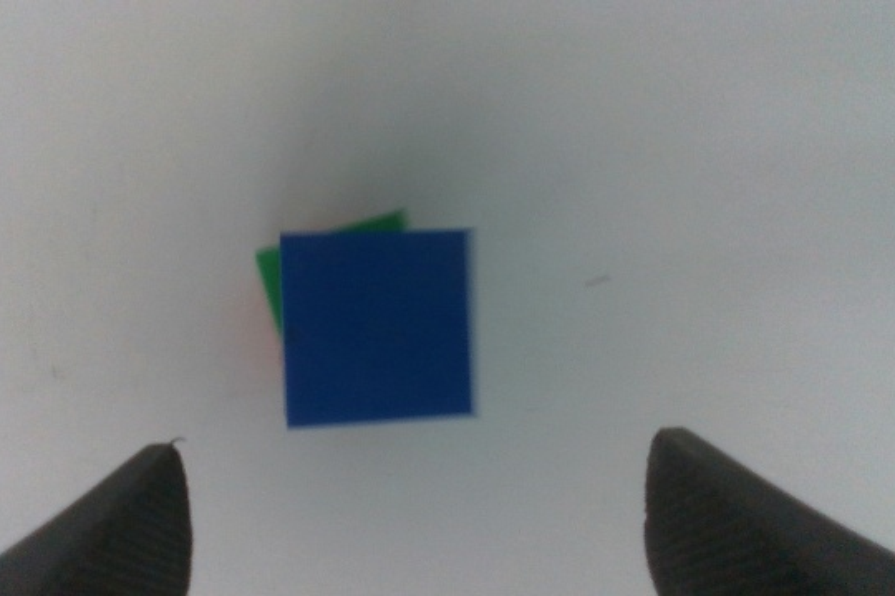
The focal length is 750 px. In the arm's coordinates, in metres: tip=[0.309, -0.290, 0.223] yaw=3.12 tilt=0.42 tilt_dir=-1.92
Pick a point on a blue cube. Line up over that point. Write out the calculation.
Blue cube: at (373, 287)
Where the gripper would land: (368, 405)
Error right in the image: about 0.003 m
Error up in the image: about 0.034 m
Image right, in the arm's axes = (cos(yaw), sin(yaw)) = (cos(3.12), sin(3.12)) = (-1.000, 0.022)
Image up, in the arm's axes = (-sin(yaw), cos(yaw)) = (-0.022, -1.000)
Move = error right * image right + error up * image up = 0.003 * (-1.000, 0.022) + 0.034 * (-0.022, -1.000) = (-0.004, -0.034) m
New position = tip + move = (0.309, -0.290) + (-0.004, -0.034) = (0.305, -0.324) m
Distance to move = sqrt((-0.004)^2 + (-0.034)^2) = 0.034 m
Lined up already (within 0.02 m)? 0.034 >= 0.02, so no
